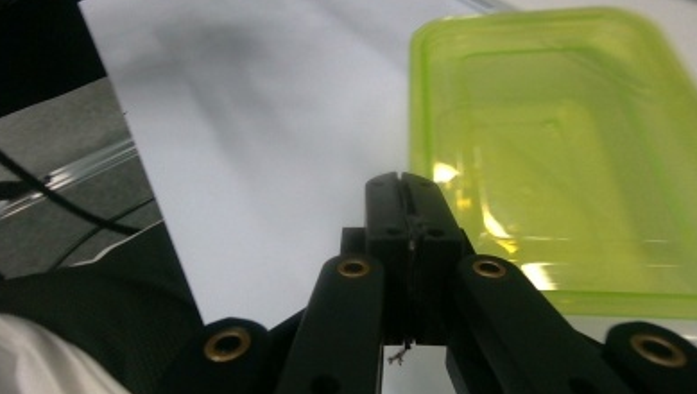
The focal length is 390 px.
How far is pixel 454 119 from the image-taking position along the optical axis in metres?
0.209

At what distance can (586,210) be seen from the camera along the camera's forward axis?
0.575ft

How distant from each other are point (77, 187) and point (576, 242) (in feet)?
4.380

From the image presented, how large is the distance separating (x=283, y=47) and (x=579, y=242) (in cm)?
23.2

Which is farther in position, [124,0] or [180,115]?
[124,0]

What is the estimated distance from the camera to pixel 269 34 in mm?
299

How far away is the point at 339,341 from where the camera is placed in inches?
2.20

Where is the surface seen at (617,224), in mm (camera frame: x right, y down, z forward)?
(120, 12, 169)

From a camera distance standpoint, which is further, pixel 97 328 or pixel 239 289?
pixel 97 328

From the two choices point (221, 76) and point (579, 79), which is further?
point (221, 76)

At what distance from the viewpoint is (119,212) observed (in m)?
1.086

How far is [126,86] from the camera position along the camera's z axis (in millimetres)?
288

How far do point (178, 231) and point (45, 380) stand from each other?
9.6 centimetres

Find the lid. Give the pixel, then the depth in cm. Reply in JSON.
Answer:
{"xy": [572, 154], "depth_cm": 19.2}

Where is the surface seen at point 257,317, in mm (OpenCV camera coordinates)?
(-40, 53, 172)

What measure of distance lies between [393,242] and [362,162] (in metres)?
0.137

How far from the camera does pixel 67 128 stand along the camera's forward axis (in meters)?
1.307

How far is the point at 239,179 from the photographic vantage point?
21.9 cm
